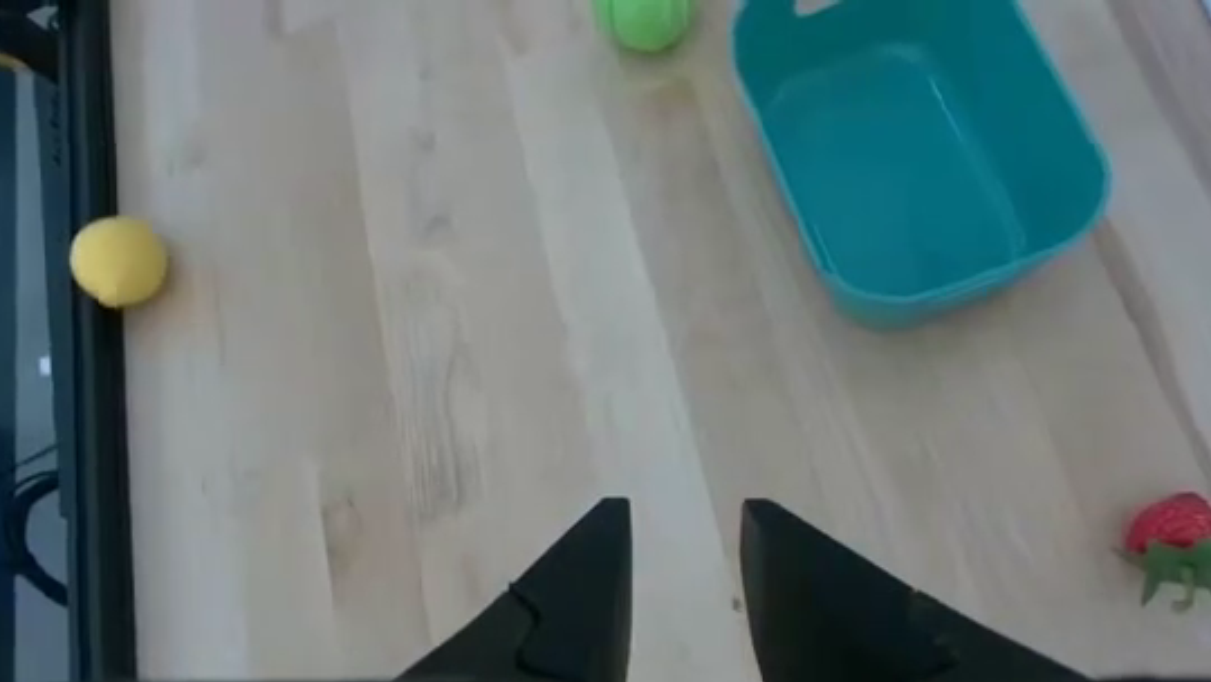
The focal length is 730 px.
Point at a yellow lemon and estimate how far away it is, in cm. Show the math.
Location: (119, 259)
Edge pixels: (119, 216), (119, 308)
Span in the image = 308 - 216 = 92 px
True span: about 4.9 cm
Depth = focal length * true span / span in the image = 730 * 4.9 / 92 = 38.9 cm
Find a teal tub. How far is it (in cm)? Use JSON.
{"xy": [918, 146], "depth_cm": 32.7}
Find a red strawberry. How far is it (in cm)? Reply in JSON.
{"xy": [1180, 539], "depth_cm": 25.1}
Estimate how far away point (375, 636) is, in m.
0.334
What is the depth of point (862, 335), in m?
0.315
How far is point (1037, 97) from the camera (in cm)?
27.5
